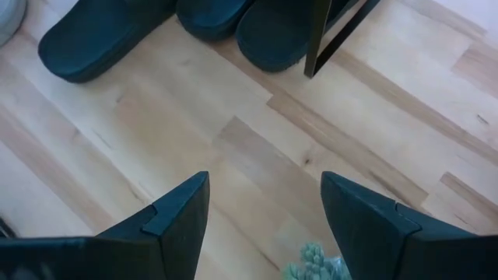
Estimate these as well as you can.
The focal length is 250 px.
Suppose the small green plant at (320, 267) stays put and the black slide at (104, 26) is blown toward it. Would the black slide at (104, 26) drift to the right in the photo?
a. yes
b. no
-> a
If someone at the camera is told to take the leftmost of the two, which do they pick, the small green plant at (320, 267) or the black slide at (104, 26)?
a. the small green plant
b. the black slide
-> b
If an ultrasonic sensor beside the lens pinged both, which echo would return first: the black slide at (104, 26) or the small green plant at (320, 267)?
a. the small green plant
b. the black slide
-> a
